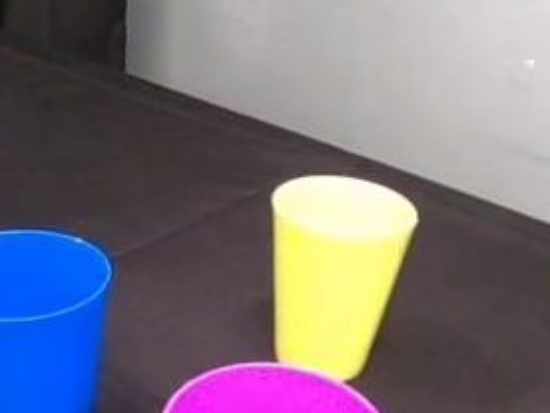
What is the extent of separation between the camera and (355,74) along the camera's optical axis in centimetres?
93.2

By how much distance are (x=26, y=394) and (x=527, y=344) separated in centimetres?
26.9

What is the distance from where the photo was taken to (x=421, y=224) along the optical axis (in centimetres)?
53.4

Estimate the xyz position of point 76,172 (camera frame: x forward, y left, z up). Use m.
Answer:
(0.555, 0.139, 0.023)

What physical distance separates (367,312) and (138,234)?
0.19 metres

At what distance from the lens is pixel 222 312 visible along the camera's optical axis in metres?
0.41

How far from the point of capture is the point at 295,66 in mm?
984

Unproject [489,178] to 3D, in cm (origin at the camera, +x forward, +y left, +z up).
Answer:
(85.6, -22.8, 2.7)

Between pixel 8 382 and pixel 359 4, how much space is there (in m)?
0.73

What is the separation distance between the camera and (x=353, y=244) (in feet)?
1.05

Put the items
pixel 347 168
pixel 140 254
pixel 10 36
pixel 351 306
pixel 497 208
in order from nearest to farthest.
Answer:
1. pixel 351 306
2. pixel 140 254
3. pixel 497 208
4. pixel 347 168
5. pixel 10 36

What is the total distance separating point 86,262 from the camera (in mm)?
293

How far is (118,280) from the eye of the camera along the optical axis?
43.0 cm

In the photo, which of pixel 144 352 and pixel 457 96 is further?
pixel 457 96

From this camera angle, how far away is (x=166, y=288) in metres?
0.43

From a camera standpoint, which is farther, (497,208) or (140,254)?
(497,208)

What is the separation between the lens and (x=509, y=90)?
0.82 m

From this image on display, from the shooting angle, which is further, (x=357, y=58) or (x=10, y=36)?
(x=357, y=58)

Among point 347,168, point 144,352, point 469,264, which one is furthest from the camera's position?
point 347,168

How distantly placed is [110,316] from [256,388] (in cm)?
17.9

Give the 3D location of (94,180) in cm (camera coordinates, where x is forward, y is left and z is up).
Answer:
(54.8, 12.5, 1.7)

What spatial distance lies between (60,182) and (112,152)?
67mm

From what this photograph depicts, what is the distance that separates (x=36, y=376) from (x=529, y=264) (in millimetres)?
341
